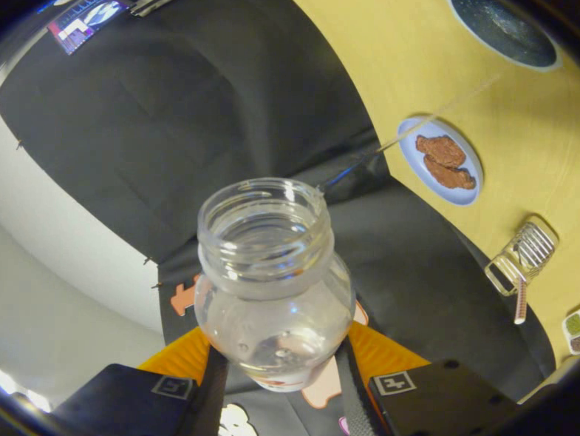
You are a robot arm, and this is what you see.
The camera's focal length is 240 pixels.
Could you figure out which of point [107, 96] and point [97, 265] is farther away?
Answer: point [97, 265]
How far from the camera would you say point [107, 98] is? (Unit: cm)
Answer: 58.0 centimeters
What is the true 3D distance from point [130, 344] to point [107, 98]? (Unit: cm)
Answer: 306.3 centimeters
